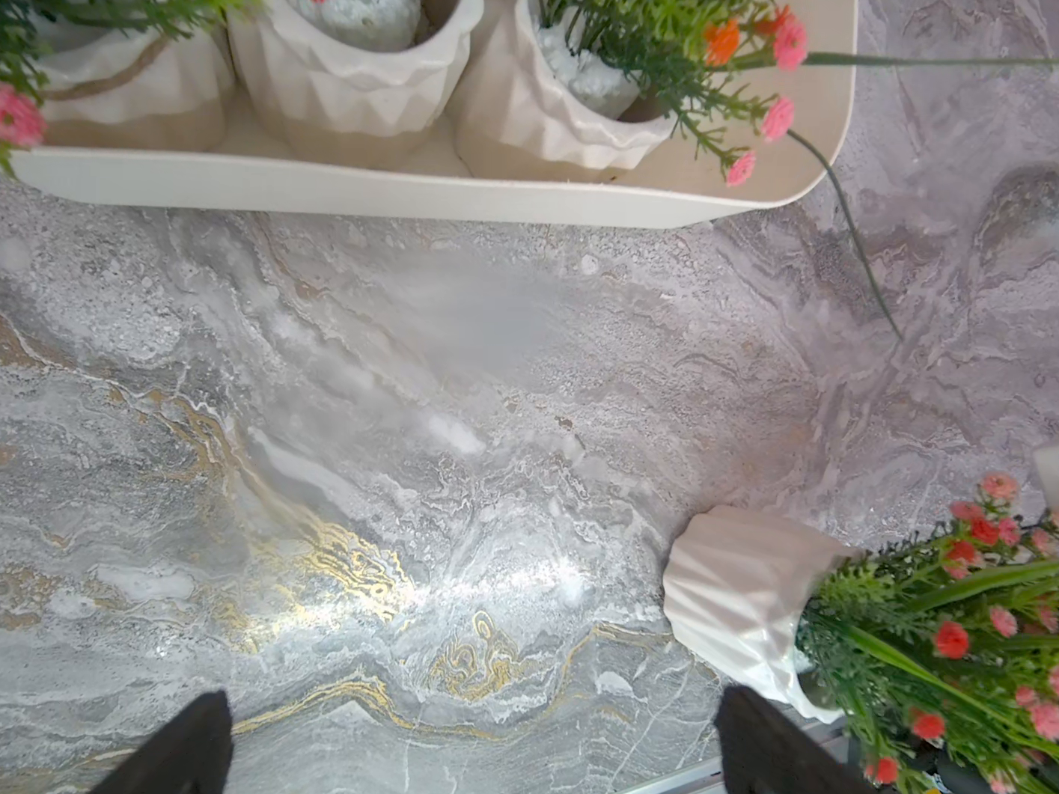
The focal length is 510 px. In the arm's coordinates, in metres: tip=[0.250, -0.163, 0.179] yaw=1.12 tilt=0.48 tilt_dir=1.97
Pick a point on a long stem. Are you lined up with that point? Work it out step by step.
Long stem: pixel (852, 233)
Where the gripper would land: (369, 496)
Offset right in the picture: about 0.317 m
Offset up in the picture: about 0.140 m
Picture right, in the arm's axes = (cos(yaw), sin(yaw)) = (cos(1.12), sin(1.12)) = (0.436, 0.900)
Picture up, in the arm's axes = (-sin(yaw), cos(yaw)) = (-0.900, 0.436)
Move = offset right * picture right + offset up * picture up = 0.317 * (0.436, 0.900) + 0.140 * (-0.900, 0.436) = (0.012, 0.346) m
New position = tip + move = (0.250, -0.163) + (0.012, 0.346) = (0.262, 0.183) m
Distance to move = sqrt(0.012^2 + 0.346^2) = 0.346 m
Lined up (within 0.02 m)? 0.346 >= 0.02, so no
